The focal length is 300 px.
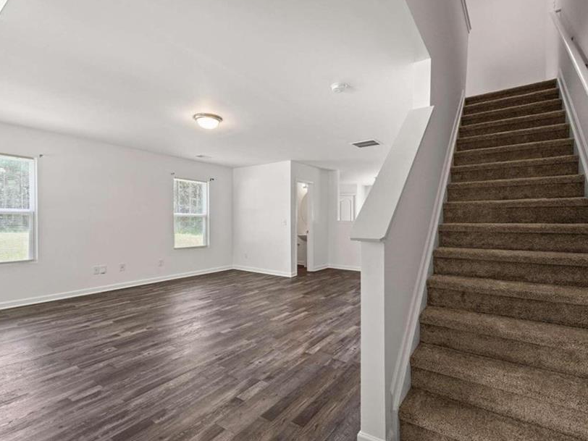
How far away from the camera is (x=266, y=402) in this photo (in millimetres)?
1883

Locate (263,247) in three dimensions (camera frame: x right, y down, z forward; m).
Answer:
(-0.70, 0.61, 6.69)

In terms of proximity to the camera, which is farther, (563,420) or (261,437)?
(261,437)

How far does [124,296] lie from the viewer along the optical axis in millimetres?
4495

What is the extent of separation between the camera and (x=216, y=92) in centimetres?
299

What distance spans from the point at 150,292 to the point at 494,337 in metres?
4.70

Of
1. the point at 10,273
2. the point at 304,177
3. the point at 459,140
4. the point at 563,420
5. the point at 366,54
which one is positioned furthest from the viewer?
the point at 304,177

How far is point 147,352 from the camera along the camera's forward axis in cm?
259

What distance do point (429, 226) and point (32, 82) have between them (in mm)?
3736

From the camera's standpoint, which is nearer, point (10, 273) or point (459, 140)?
point (459, 140)

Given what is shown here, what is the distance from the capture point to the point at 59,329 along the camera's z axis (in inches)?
123

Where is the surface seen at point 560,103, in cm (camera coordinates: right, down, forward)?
(269, -117, 308)

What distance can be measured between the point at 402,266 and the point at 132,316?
334 cm

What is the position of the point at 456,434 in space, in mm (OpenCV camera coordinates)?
(748, 985, 1369)

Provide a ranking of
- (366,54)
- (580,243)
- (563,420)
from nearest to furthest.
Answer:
(563,420) → (580,243) → (366,54)

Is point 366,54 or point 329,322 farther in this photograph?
point 329,322

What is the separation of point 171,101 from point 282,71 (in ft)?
4.52

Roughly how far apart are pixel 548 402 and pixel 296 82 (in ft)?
9.20

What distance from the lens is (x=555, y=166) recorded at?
2.38m

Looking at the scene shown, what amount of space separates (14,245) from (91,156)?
1644 millimetres

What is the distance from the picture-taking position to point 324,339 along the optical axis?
292 centimetres

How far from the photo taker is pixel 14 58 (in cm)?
231

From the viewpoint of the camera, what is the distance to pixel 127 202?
203 inches
